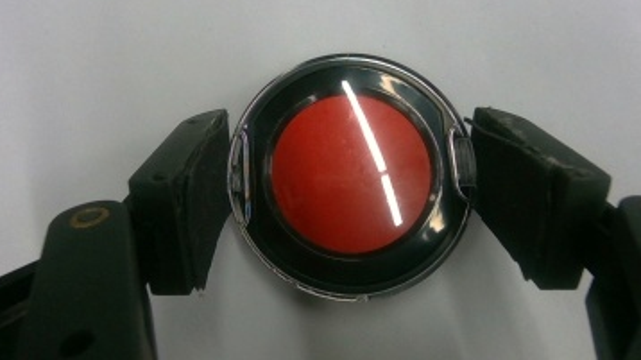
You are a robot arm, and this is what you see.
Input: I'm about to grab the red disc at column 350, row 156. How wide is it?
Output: Roughly 3 cm
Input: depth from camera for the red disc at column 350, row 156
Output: Roughly 8 cm
